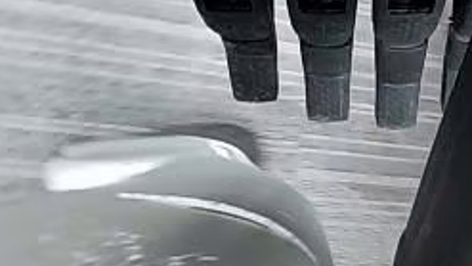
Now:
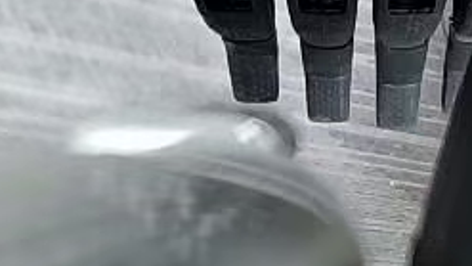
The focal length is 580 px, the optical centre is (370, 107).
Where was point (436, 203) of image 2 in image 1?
on the gripper
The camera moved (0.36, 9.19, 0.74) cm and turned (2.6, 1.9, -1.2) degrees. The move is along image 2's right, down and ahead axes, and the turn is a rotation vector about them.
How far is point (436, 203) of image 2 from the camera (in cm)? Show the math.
In image 1: it moves with the camera, so can't triangulate
Depth by eye ≈ 9.2 cm
